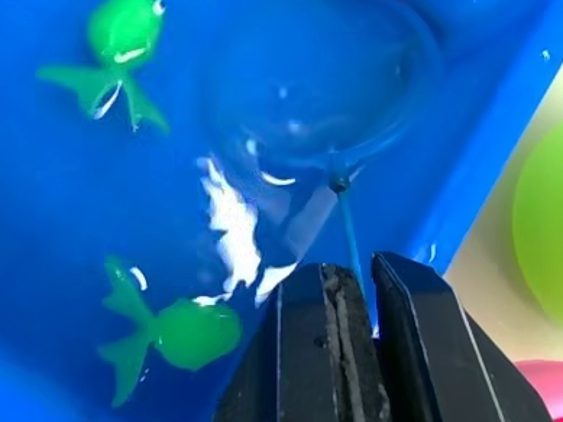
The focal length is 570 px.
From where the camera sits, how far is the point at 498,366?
65mm

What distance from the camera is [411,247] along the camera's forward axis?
12.5cm

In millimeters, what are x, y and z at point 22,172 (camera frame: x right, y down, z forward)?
(-72, -11, 162)

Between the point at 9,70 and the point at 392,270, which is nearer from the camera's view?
the point at 392,270

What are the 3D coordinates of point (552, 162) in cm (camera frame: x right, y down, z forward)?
(9.4, -1.7, 19.2)

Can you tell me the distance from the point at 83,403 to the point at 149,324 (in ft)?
0.09

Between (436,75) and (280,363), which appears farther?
(436,75)

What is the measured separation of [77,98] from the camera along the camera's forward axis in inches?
6.59

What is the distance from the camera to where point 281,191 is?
0.18 metres

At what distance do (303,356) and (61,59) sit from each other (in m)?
0.14

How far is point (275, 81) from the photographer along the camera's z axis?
181 mm

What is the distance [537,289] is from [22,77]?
0.604ft

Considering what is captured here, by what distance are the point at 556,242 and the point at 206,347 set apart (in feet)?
0.39

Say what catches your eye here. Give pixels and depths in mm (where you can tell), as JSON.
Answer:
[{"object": "net", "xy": [322, 88]}, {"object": "green fish", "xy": [126, 39], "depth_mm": 169}]

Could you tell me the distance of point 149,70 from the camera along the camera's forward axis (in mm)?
176

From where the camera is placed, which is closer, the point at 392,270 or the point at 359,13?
the point at 392,270

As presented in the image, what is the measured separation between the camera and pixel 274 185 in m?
0.18

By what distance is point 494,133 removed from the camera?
0.442 ft
